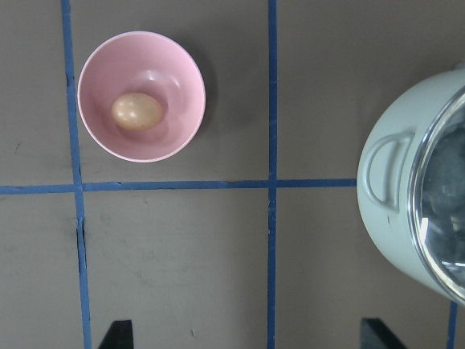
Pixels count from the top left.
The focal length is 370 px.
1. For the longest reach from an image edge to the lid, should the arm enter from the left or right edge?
left
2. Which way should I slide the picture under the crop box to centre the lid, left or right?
left
